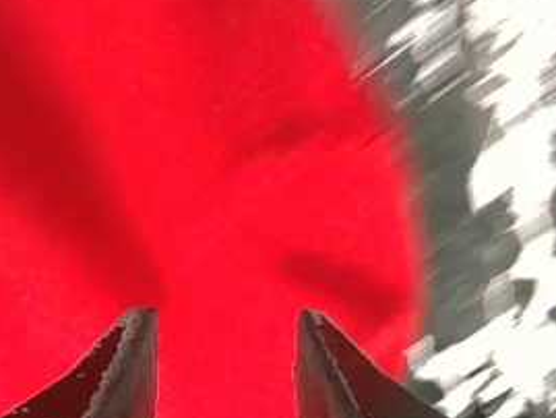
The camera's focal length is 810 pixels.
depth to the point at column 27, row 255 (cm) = 19.1
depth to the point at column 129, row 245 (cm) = 19.5
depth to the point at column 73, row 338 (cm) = 20.2
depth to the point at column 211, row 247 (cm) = 20.0
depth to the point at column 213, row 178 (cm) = 19.3
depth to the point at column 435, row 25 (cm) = 19.0
